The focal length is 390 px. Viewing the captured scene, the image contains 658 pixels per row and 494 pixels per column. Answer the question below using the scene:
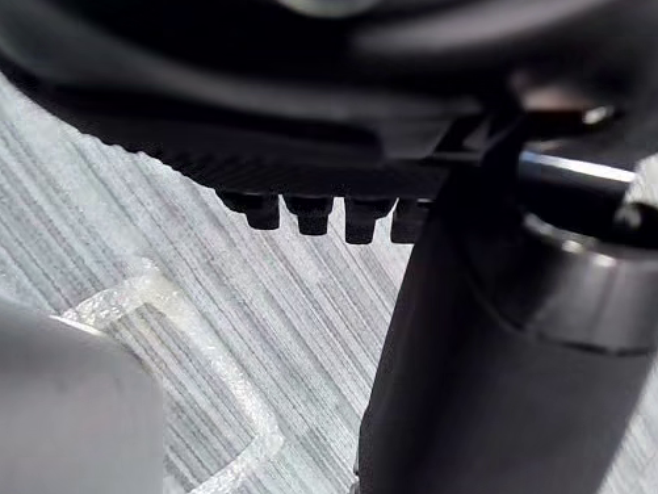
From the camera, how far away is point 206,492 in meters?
0.51

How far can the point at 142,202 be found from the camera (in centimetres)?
53.2

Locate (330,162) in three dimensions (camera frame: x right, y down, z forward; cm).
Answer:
(0.0, -1.0, 5.0)

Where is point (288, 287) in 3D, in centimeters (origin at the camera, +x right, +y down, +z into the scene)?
(-6.2, 6.2, 59.5)

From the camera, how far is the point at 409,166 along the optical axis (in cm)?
4.8

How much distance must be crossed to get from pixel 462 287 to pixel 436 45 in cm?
2.5

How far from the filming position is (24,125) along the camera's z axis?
0.50 m

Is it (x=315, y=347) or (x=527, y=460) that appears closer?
(x=527, y=460)

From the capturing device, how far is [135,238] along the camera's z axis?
20.53 inches

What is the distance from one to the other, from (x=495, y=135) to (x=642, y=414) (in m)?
1.15

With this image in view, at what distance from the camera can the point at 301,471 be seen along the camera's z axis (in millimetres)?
561

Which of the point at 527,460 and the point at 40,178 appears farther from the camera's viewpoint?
the point at 40,178

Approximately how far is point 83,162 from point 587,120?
0.58 meters

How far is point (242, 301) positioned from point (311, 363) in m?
0.14

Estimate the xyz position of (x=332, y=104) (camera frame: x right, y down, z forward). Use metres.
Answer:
(0.000, -0.015, 0.044)

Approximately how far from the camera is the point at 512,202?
0.04 metres

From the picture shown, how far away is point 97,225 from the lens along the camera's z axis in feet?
1.67

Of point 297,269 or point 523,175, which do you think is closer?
point 523,175

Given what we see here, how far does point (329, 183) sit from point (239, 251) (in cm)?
53.2

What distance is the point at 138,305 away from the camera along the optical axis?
1.675 feet

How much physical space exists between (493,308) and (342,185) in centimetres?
2.8
